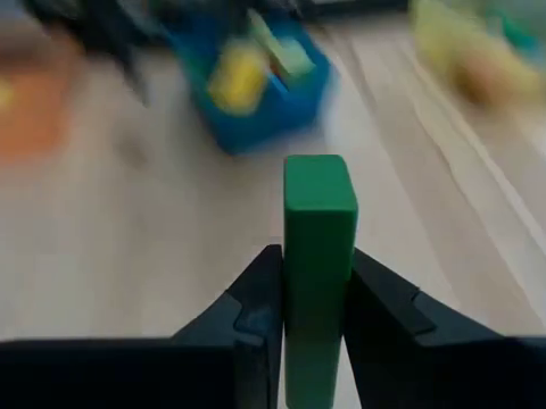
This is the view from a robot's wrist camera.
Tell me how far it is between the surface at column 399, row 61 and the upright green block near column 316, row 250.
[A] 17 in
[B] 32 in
A
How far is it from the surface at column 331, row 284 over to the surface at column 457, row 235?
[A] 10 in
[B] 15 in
A
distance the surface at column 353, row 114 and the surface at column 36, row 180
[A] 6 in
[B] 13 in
B
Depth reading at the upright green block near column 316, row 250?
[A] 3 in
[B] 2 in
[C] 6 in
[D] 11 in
A
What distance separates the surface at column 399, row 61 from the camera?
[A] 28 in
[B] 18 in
B
